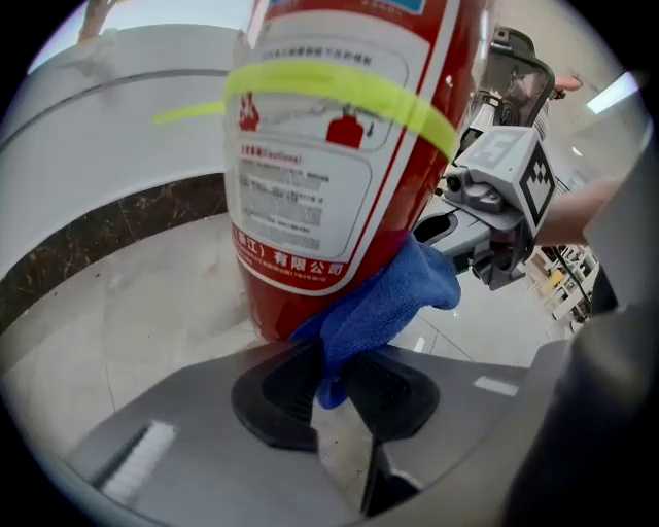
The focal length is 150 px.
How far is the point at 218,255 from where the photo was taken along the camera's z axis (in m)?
0.22

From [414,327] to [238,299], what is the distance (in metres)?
0.26

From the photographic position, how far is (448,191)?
133 millimetres

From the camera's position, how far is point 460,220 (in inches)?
4.46

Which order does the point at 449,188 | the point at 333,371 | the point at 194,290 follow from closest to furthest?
the point at 333,371, the point at 449,188, the point at 194,290

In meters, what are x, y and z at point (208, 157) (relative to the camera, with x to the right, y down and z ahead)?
(-0.228, -0.196, 0.220)

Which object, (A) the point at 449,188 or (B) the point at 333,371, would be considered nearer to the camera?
(B) the point at 333,371

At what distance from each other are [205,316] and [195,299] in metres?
0.03

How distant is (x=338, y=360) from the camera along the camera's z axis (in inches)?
3.19

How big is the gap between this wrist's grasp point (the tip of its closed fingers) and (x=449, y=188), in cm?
17.5

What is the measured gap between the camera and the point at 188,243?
0.711 feet

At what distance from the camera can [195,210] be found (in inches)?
9.94

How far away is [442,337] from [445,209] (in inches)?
8.39

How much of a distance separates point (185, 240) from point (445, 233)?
1.227 ft

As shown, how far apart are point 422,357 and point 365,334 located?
0.103 ft

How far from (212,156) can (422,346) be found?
1.621ft

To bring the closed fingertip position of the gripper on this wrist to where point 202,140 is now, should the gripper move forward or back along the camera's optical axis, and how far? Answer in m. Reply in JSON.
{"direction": "forward", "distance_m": 0.081}

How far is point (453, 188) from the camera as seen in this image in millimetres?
124

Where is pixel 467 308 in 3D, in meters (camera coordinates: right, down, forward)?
(0.326, 0.111, 0.282)

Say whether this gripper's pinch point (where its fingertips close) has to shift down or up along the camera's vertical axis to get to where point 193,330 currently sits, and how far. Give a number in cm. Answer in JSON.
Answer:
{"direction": "down", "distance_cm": 2.6}

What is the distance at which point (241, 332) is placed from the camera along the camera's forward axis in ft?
0.50

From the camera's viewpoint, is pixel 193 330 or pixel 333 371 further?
pixel 193 330

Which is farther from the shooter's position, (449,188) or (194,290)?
(194,290)

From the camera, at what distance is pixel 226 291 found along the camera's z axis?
180mm

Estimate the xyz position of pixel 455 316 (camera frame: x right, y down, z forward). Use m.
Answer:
(0.261, 0.114, 0.256)

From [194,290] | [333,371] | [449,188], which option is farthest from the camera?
[194,290]

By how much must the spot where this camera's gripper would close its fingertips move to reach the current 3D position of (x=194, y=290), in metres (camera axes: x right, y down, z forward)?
(-0.184, -0.014, 0.056)
